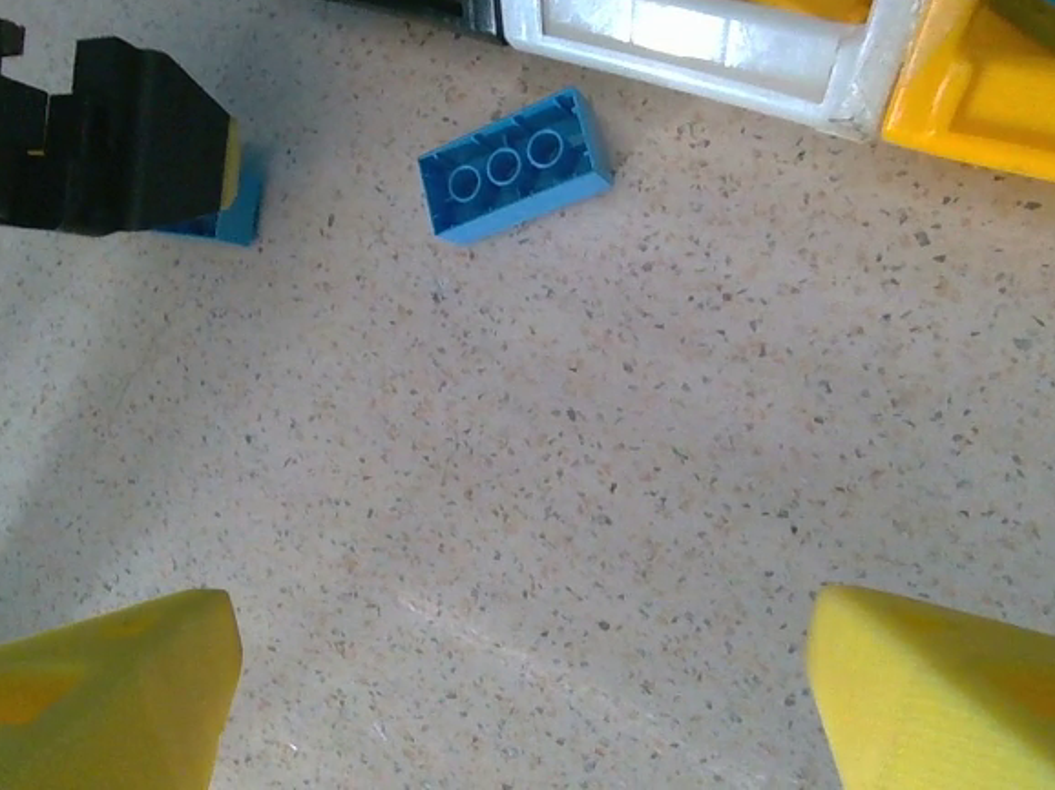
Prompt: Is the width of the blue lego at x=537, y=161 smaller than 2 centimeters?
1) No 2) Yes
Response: 1

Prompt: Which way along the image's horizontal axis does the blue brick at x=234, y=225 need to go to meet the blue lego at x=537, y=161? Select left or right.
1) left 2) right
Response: 2

